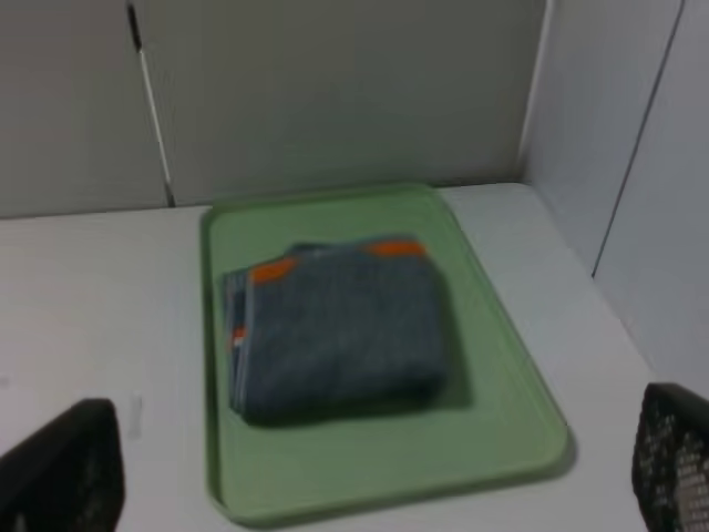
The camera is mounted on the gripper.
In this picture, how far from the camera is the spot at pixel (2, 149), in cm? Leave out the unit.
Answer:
62
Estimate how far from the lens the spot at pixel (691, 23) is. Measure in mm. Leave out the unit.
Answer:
438
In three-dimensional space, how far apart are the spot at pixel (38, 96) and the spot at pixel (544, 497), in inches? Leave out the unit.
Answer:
21
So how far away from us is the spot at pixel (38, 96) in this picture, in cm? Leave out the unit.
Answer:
59
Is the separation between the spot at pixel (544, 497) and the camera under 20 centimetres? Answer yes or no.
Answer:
No.
